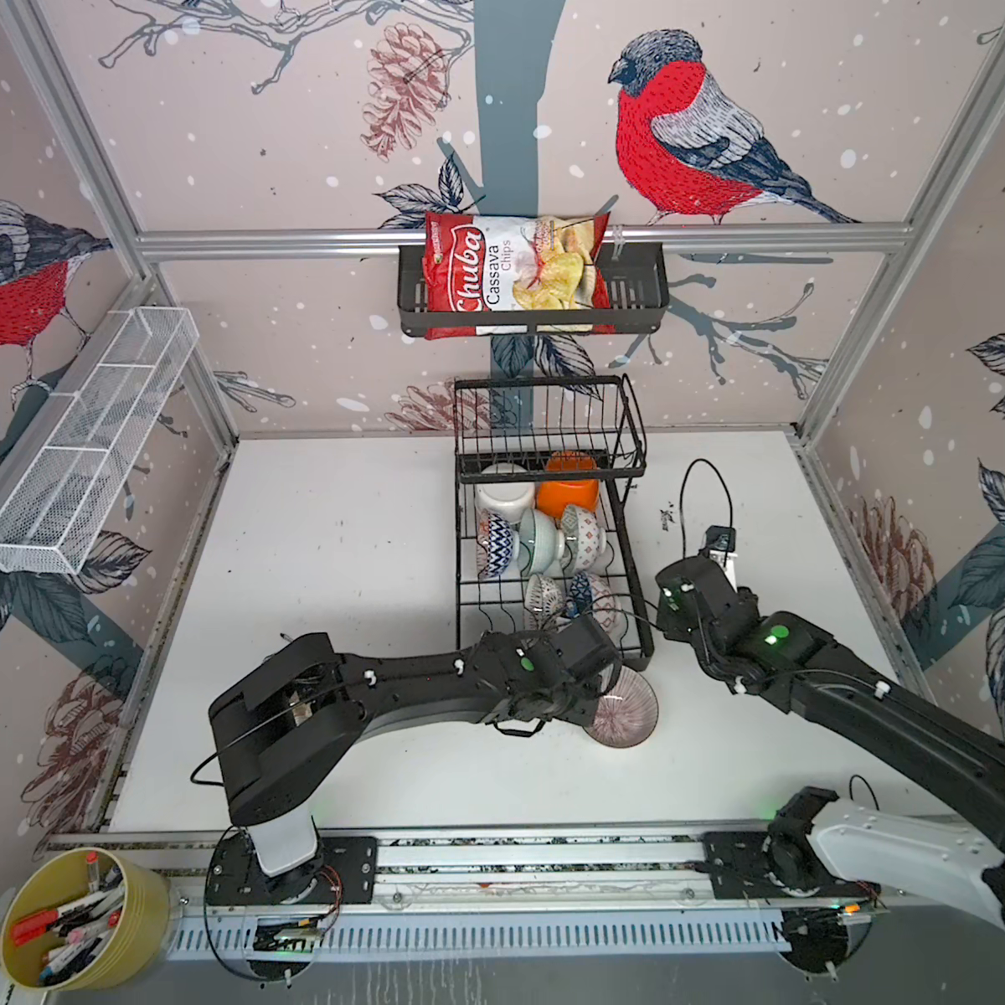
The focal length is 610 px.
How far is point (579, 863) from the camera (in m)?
0.759
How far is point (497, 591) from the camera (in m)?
0.980
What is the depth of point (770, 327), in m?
1.102
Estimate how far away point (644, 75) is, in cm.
81.4
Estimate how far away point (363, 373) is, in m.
1.171
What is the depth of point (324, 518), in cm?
110.0
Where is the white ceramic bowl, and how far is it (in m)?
(507, 490), 1.042 m
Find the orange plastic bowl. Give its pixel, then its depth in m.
(552, 497), 1.053 m
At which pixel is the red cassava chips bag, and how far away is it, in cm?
(472, 264), 89.4 cm
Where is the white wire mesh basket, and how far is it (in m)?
(54, 513), 0.717 m
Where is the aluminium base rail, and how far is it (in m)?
(564, 891), 0.735 m
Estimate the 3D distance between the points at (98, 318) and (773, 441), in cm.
120.2
